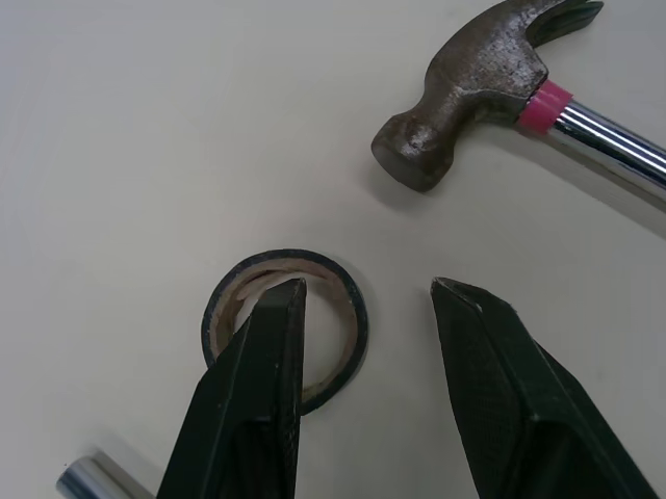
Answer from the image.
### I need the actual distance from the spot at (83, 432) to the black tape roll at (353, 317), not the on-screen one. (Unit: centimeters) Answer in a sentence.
A straight line from the spot at (83, 432) to the black tape roll at (353, 317) would be 8.3 centimeters long.

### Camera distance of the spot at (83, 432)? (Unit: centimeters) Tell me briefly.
The spot at (83, 432) is at a depth of 11.3 centimeters.

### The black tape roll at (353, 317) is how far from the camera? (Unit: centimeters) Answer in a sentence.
From where the picture was taken, the black tape roll at (353, 317) is about 10.4 centimeters away.

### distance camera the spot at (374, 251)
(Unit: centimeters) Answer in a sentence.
In camera coordinates, the spot at (374, 251) has a depth of 10.9 centimeters.

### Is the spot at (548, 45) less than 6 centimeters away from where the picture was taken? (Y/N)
N.

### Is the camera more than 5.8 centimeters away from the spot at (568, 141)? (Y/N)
Y.

